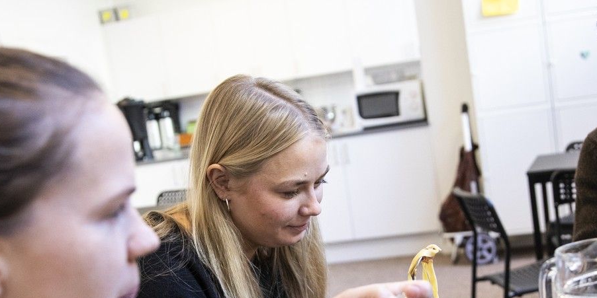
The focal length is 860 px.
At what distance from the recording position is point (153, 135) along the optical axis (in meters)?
7.10

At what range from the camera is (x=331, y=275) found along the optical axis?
6212 millimetres

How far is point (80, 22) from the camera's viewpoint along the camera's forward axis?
7.23 metres

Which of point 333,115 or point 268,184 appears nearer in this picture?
point 268,184

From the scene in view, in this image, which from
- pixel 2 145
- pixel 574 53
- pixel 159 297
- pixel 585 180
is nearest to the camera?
pixel 2 145

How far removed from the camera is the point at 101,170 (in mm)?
831

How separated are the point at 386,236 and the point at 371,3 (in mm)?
1834

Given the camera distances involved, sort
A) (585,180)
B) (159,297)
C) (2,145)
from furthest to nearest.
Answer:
1. (585,180)
2. (159,297)
3. (2,145)

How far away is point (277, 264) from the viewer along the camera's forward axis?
1703mm

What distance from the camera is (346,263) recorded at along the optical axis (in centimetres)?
652

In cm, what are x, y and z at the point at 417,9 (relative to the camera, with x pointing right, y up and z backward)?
(82, 96, -586)

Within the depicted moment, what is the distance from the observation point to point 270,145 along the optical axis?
5.12 ft

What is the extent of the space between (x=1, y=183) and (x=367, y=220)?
567 centimetres

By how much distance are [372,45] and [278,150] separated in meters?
5.25

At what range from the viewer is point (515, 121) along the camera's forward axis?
17.8 feet

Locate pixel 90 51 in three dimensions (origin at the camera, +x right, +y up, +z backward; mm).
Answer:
(-1721, 809, -7300)

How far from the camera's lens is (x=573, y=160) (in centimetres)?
399

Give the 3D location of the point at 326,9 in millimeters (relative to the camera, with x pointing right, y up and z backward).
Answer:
(230, 1112, -6833)

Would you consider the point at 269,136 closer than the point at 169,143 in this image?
Yes

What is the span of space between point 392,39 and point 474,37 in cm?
136

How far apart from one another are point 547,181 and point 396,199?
250 cm

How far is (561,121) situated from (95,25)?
13.4ft

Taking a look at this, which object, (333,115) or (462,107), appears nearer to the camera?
(462,107)
